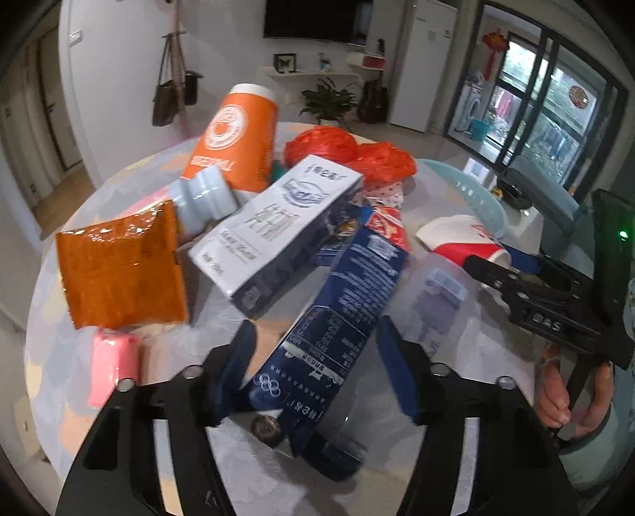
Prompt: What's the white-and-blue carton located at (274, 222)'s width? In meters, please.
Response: My estimate is 0.058 meters.

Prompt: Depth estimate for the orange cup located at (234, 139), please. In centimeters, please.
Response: I'd estimate 17.0 centimeters.

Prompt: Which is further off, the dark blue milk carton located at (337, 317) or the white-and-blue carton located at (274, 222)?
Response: Farther: the white-and-blue carton

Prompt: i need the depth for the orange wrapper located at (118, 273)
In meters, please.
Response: Its depth is about 0.113 meters.

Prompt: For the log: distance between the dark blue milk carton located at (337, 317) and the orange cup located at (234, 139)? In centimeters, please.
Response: I'd say 15.6 centimeters.

